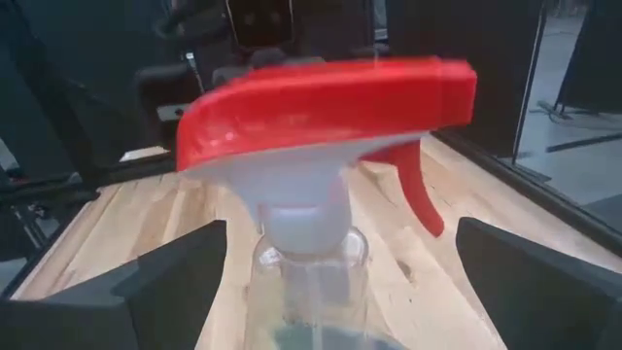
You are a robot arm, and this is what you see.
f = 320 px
Operator: How much larger is the depth of the point at <549, 63> than that of the point at <493, 308> in inches? Just the number.
Robot: 125.2
Operator: Which has more distance from the camera: the point at <397, 249> or the point at <281, 48>?
Robot: point at <397, 249>
Operator: i need the depth for the point at <232, 227>
(Unit: inches) Just the number.
Robot: 18.7
Operator: Could you check which is nearer to the camera, the point at <146, 173> or the point at <288, 125>?
Robot: point at <288, 125>
